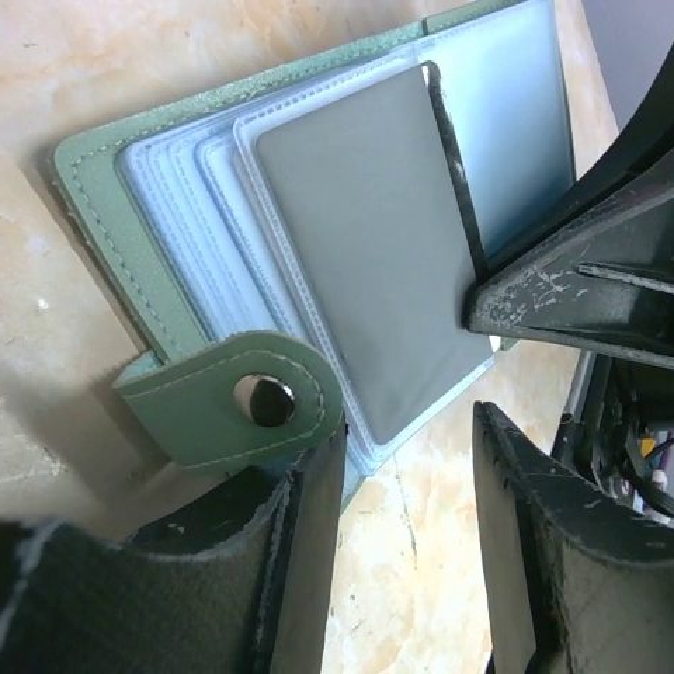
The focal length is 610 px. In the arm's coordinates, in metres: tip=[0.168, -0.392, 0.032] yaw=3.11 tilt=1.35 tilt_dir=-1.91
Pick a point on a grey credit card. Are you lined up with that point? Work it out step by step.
Grey credit card: at (353, 160)
Spot straight below the gripper: (364, 421)
Gap right in the picture ≈ -0.027 m
Gap up in the picture ≈ 0.057 m
Picture right, in the arm's axes = (cos(yaw), sin(yaw)) = (cos(3.11), sin(3.11)) = (-1.000, 0.032)
Picture up, in the arm's axes = (-sin(yaw), cos(yaw)) = (-0.032, -1.000)
Move = gap right × picture right + gap up × picture up = -0.027 × (-1.000, 0.032) + 0.057 × (-0.032, -1.000) = (0.025, -0.058) m
Target = tip + move = (0.168, -0.392) + (0.025, -0.058) = (0.193, -0.450) m
Length of the move = √(0.025² + (-0.058)²) = 0.063 m
Lined up (within 0.02 m)? 0.063 ≥ 0.02, so no
